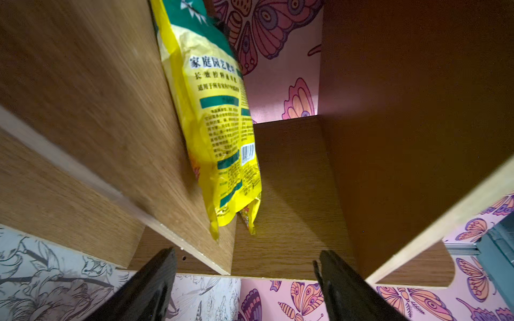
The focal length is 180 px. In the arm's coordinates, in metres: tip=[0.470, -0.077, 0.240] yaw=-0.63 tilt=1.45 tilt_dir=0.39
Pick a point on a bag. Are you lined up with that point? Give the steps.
Bag: pixel (217, 125)
Where the gripper would land if it went straight down: (154, 261)
Error right in the image ≈ -0.020 m (measured parallel to the ground, though from here the point appears right of the landing spot)
Error up in the image ≈ 0.073 m
Image right, in the arm's axes = (cos(yaw), sin(yaw)) = (cos(-0.63), sin(-0.63)) = (0.808, -0.589)
Image up, in the arm's axes = (-sin(yaw), cos(yaw)) = (0.589, 0.808)
Move = error right × image right + error up × image up = -0.020 × (0.808, -0.589) + 0.073 × (0.589, 0.808) = (0.027, 0.071) m
Goal = tip + move = (0.470, -0.077) + (0.027, 0.071) = (0.497, -0.006) m
Distance to move = √(0.027² + 0.071²) = 0.076 m
Lined up (within 0.02 m)? 0.076 ≥ 0.02, so no
